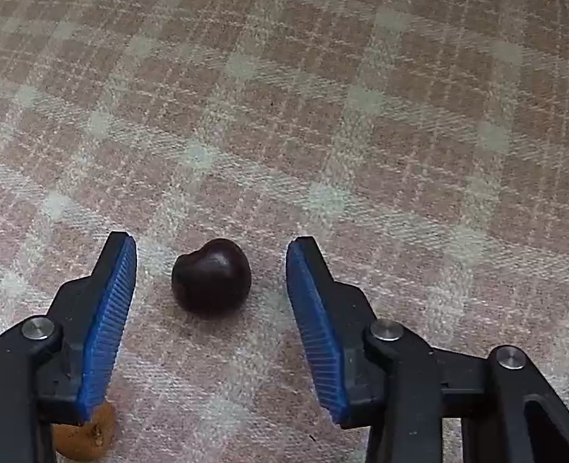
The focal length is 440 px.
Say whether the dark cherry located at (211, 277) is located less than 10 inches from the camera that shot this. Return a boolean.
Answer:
True
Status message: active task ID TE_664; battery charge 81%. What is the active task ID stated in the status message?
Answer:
TE_664
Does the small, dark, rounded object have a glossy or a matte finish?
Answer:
Glossy
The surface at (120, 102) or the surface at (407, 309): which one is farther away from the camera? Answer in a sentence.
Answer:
Between the surface at (120, 102) and the surface at (407, 309), the one lying at greater depth is the surface at (120, 102).
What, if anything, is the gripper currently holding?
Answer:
The gripper is not holding anything.
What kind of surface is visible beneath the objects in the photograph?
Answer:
A plaid fabric surface
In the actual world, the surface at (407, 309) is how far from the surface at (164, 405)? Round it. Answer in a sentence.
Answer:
The distance from the surface at (407, 309) to the surface at (164, 405) is 3 inches.
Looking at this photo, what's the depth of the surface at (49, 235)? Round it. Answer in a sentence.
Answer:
The scene depth at the surface at (49, 235) is 6 inches.
